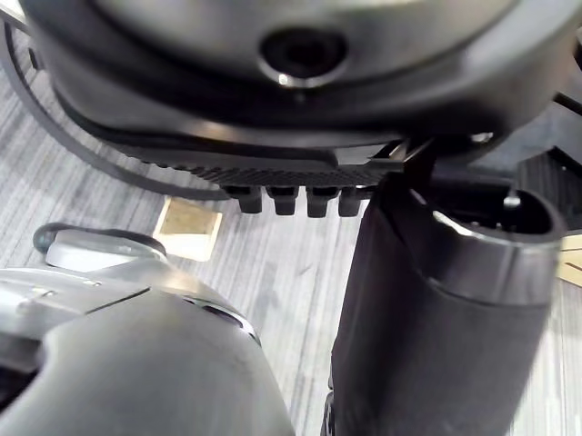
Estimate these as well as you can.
In this image, the depth of the surface at (x=160, y=216) is roughly 56.2 centimeters.
In camera coordinates, the surface at (x=525, y=32) has a depth of 3.8 centimeters.
The surface at (x=135, y=323) appears at a camera distance of 10.6 centimeters.
The surface at (x=135, y=111) lies at roughly 5.0 centimeters from the camera.
By my estimate, the surface at (x=300, y=85) is 4.6 centimeters from the camera.
